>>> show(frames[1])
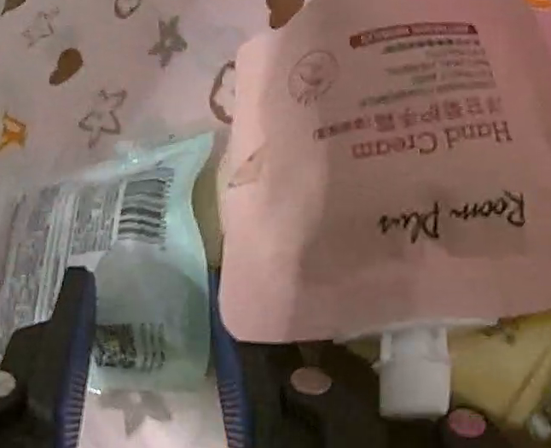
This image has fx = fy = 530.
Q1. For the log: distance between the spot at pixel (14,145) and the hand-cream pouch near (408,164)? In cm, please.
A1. 14.8

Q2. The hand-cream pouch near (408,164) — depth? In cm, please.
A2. 8.8

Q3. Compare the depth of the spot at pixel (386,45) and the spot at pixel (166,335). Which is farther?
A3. spot at pixel (166,335)

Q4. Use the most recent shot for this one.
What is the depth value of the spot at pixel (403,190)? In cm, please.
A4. 8.7

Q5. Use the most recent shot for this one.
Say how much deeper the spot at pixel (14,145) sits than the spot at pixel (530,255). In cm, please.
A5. 9.6

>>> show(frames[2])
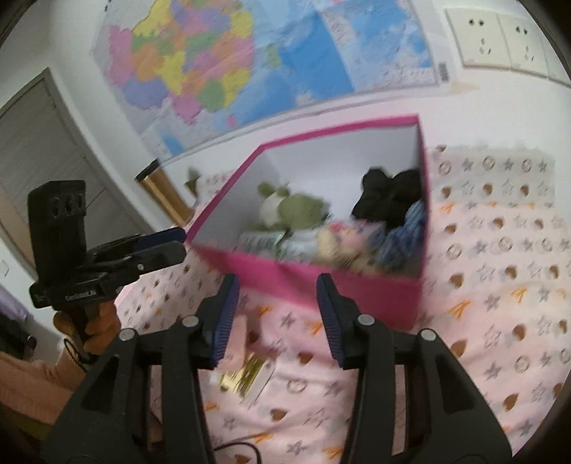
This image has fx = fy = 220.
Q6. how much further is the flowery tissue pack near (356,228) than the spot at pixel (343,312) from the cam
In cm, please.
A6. 15.2

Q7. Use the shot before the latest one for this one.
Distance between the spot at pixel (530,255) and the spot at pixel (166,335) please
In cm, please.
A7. 7.8

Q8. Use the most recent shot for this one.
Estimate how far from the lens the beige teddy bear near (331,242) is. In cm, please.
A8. 22.2

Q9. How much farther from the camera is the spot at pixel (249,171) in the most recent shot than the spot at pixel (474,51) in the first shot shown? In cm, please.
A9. 29.9

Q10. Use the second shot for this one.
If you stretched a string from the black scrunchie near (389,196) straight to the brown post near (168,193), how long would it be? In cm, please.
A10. 52.0

